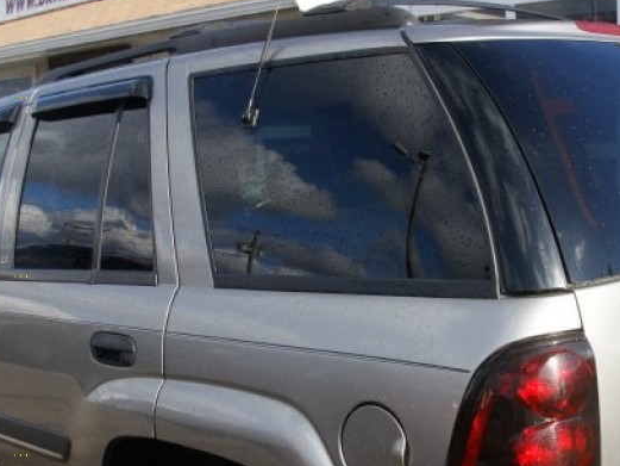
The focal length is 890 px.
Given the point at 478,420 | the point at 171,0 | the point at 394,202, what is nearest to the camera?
the point at 478,420

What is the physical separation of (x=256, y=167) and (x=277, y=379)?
0.59m

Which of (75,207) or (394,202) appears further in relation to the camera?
(75,207)

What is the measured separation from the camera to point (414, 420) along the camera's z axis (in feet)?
5.84

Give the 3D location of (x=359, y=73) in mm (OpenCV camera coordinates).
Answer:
(123, -380, 2190)

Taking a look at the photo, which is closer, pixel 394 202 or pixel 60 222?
pixel 394 202

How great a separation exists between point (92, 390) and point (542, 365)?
1383 mm

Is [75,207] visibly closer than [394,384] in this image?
No

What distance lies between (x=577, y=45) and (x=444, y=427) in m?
1.07

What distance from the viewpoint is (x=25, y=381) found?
286 cm

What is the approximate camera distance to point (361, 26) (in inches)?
88.1

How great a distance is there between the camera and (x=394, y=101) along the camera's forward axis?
2.10 m

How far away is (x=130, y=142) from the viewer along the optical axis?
270 centimetres

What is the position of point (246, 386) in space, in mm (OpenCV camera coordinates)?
(-149, 365, 2119)

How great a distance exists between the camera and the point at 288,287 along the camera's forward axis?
7.07 ft

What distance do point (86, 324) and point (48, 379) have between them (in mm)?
271

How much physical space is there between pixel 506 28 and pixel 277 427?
109 cm

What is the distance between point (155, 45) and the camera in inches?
111

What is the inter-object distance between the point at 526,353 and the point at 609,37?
3.42ft

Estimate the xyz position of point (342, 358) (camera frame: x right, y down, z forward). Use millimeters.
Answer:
(70, 272, 1929)

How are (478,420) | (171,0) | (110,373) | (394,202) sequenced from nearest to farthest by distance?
(478,420)
(394,202)
(110,373)
(171,0)

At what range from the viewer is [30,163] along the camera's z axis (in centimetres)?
310

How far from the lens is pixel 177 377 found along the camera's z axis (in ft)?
7.56
